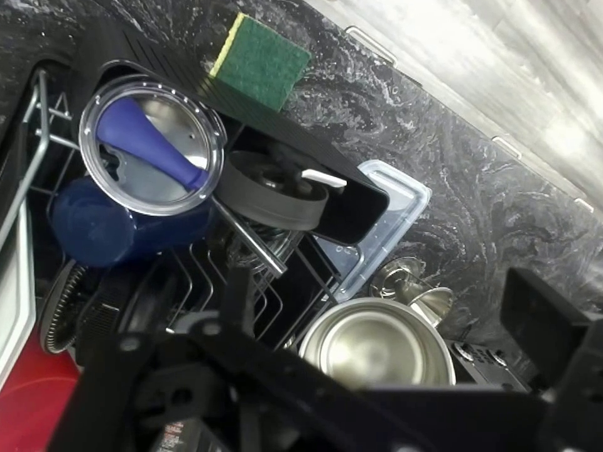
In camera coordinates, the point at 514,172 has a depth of 74 cm.
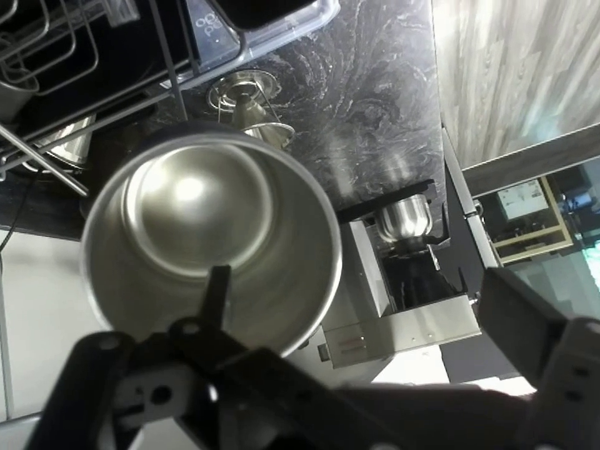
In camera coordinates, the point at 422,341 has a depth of 133 cm.
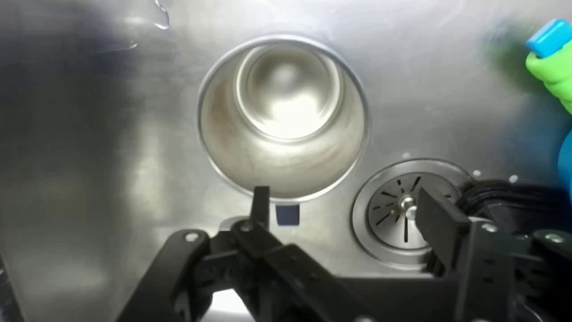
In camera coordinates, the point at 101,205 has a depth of 29 cm.
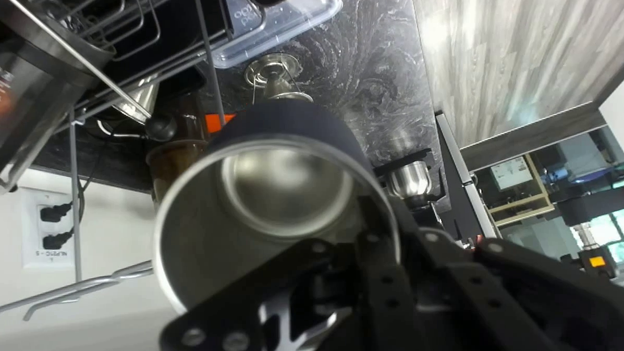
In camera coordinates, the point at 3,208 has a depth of 53 cm.
